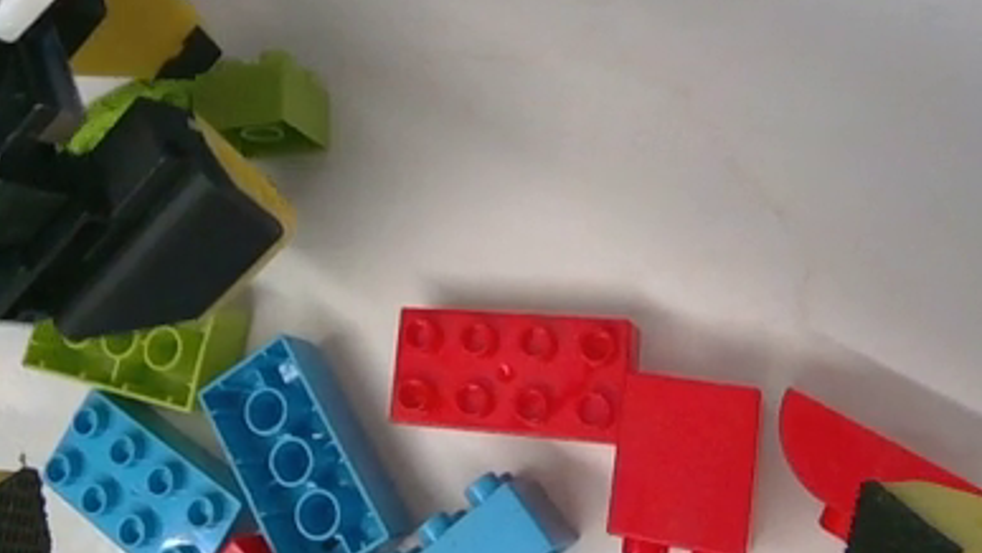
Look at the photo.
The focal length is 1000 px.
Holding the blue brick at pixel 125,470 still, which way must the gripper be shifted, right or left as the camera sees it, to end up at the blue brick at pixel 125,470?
left
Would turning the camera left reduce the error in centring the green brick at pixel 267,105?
yes
